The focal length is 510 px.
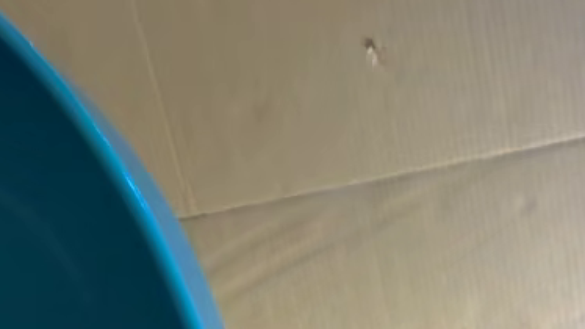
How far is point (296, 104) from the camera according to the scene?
460 millimetres

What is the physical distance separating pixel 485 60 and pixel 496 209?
0.421 ft

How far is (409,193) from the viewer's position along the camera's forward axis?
46.7 centimetres

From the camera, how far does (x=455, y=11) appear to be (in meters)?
0.436

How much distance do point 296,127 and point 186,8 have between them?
143 millimetres

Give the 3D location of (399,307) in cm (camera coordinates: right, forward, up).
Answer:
(10.1, 48.7, -13.7)

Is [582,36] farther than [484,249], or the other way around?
[484,249]

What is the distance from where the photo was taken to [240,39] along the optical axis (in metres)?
0.453

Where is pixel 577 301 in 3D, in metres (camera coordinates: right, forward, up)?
(0.256, 0.474, -0.124)

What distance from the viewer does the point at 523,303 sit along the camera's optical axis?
1.566 feet

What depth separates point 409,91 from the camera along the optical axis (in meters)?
0.451

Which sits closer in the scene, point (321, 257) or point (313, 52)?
point (313, 52)

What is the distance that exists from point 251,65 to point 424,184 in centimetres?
18.7

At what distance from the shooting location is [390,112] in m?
0.455

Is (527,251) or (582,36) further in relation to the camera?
(527,251)

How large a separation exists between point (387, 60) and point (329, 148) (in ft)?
0.291

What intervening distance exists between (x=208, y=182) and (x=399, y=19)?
8.64 inches

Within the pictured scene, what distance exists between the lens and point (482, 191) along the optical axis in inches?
18.17

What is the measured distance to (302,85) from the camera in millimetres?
456

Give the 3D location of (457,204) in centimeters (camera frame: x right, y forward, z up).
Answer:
(14.5, 46.5, -3.6)

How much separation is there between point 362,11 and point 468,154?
0.152m
